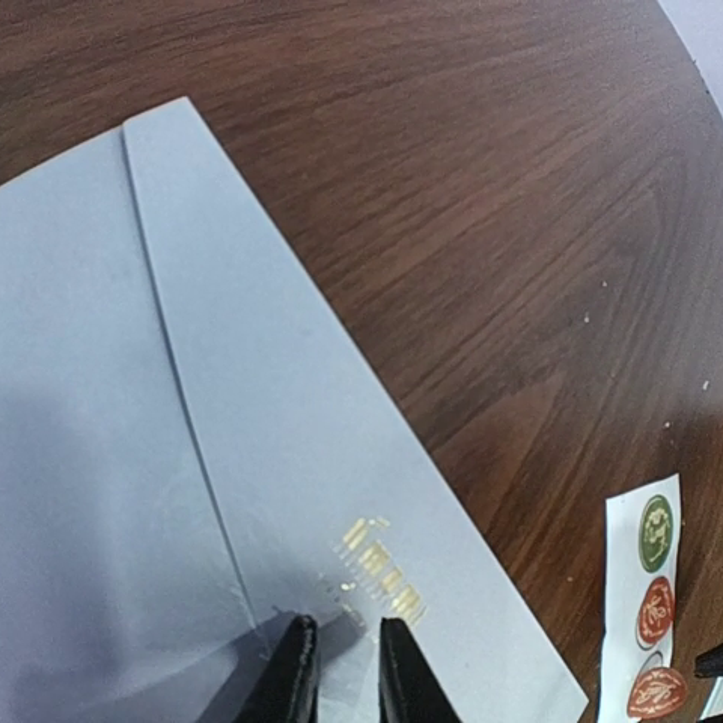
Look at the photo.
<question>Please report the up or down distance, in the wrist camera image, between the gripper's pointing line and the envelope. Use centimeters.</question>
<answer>3.9 cm up</answer>
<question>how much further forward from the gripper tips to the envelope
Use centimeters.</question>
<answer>0.8 cm</answer>
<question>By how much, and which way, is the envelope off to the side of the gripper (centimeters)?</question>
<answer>3.9 cm to the left</answer>
